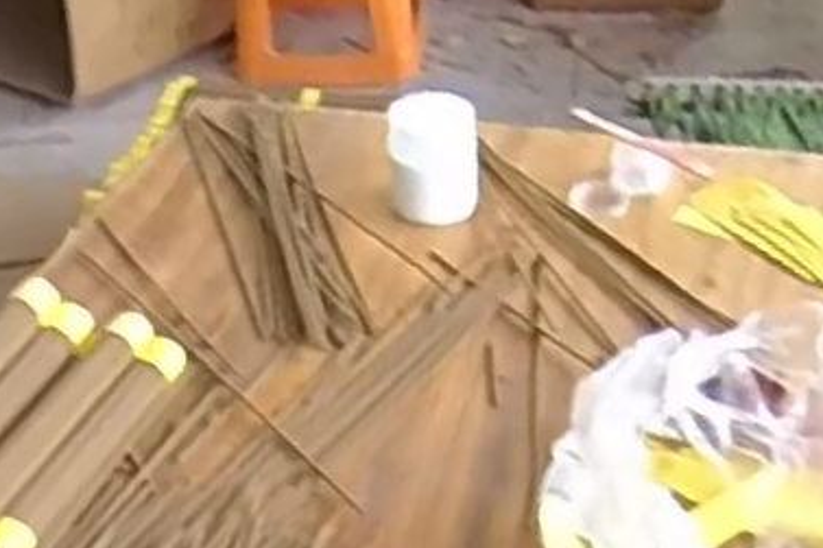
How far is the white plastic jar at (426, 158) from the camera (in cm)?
88.5
